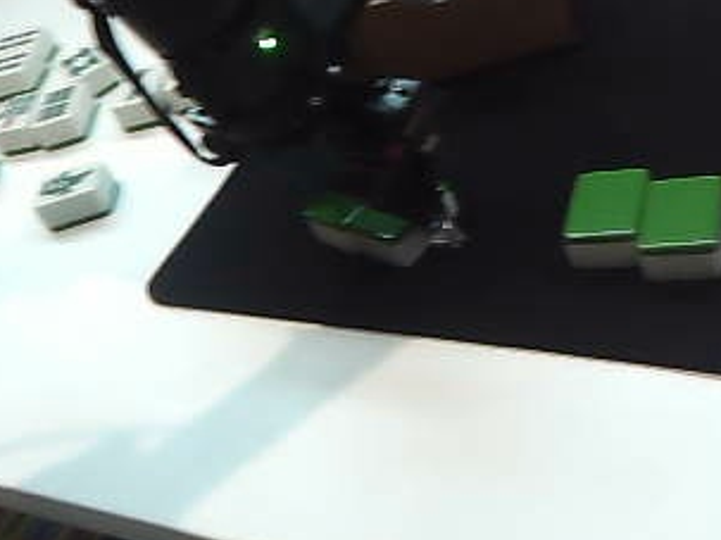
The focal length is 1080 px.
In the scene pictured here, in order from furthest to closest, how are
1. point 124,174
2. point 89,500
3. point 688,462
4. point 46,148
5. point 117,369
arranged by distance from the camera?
point 46,148 → point 124,174 → point 117,369 → point 89,500 → point 688,462

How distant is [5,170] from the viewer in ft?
2.504

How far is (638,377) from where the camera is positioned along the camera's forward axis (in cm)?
43.9

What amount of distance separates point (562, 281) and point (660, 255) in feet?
0.165

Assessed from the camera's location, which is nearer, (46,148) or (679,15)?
(679,15)

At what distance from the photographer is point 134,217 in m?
0.661

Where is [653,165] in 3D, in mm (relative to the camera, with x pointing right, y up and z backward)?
(142, 51, -520)

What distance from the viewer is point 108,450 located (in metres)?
0.525

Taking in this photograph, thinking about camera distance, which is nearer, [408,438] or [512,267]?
[408,438]

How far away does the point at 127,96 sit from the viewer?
73.5 centimetres

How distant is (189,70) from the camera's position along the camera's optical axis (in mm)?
440

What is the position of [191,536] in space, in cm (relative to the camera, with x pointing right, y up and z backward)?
(-7.3, -11.5, -47.1)

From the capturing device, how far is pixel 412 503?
0.437 m

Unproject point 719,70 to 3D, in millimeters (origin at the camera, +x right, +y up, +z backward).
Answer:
(184, 103, -551)

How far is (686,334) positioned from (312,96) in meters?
0.185

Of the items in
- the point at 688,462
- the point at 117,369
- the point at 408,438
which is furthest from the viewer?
the point at 117,369

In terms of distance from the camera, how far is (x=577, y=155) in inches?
21.51

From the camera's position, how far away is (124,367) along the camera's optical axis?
1.851 feet

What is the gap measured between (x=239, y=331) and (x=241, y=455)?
0.080 m

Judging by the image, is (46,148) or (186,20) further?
(46,148)

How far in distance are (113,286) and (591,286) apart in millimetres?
280

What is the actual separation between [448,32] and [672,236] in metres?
0.210

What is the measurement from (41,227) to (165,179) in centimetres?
8.7
